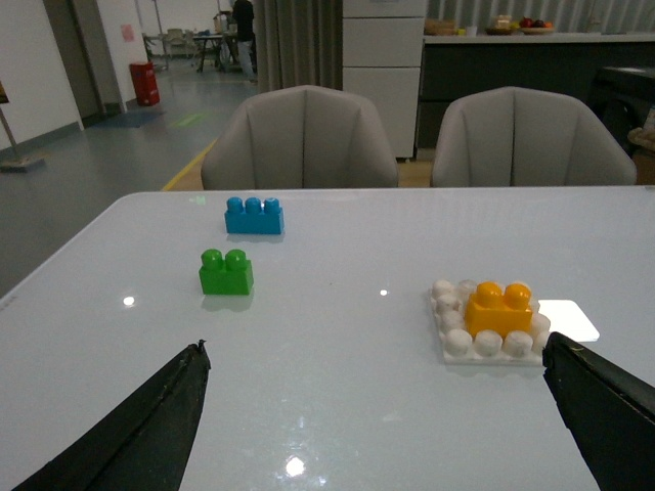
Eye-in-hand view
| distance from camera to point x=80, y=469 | 6.2 cm |
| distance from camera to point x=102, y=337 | 49.4 cm |
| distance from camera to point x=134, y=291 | 57.5 cm |
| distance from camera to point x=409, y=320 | 50.9 cm |
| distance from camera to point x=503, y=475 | 33.7 cm |
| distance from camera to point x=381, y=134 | 100.5 cm |
